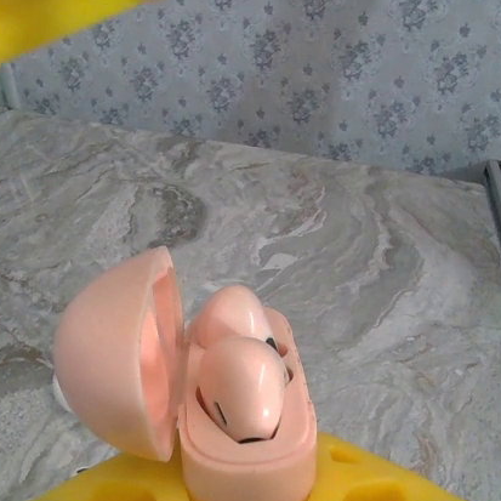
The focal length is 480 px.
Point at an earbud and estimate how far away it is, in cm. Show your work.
Location: (243, 374)
Endpoints: (230, 436), (250, 338)
Size in the image = √((250 - 230)² + (436 - 338)²) = 100 px
Actual size ≈ 1.4 cm
Depth = focal length × actual size / size in the image = 480 × 1.4 / 100 = 6.7 cm
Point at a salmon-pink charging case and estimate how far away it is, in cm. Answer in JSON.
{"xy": [125, 356], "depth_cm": 6.0}
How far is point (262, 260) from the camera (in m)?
0.425
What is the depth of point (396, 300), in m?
0.393
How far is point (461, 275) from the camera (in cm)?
42.3
